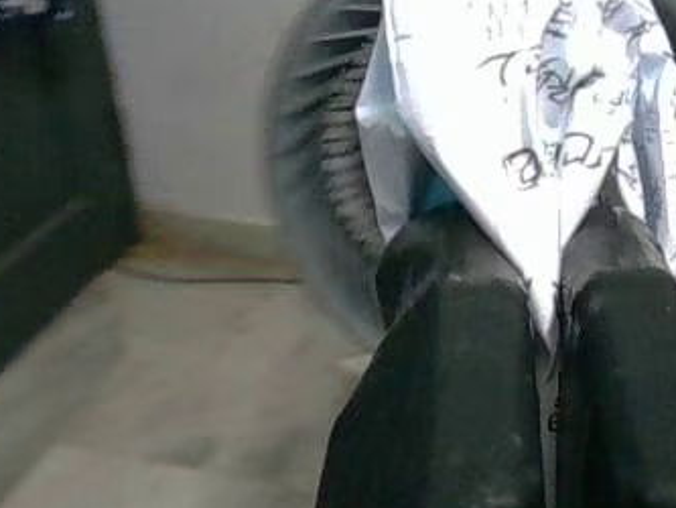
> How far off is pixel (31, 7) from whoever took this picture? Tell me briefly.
109.3 cm, roughly.
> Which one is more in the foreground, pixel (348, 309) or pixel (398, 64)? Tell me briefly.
Pixel (398, 64) is closest.
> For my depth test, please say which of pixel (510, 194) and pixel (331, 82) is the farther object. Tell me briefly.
That would be pixel (331, 82).
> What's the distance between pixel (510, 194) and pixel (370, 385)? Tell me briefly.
It comes to 2.6 cm.
